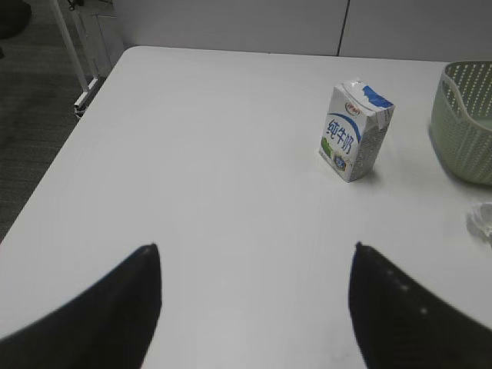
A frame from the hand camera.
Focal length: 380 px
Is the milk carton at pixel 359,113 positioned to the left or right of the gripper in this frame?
Right
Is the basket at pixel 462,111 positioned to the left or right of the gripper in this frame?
Right
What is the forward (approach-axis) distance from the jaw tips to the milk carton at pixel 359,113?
31.7 cm
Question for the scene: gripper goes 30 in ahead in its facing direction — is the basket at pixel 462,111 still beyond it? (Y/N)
N
